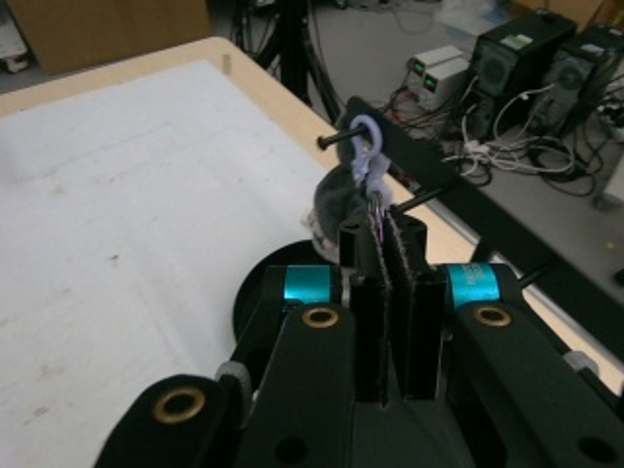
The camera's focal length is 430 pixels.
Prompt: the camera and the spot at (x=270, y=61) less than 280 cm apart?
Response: Yes.

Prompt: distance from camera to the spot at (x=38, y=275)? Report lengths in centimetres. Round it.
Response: 41

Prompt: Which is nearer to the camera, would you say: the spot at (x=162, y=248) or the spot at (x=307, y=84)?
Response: spot at (x=162, y=248)

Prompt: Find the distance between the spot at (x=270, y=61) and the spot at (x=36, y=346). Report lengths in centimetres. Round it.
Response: 134

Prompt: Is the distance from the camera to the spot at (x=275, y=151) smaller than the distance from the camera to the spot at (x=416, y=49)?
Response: Yes.

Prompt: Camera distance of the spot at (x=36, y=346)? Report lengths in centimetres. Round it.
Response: 36

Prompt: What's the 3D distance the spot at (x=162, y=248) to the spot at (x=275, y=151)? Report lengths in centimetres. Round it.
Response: 18

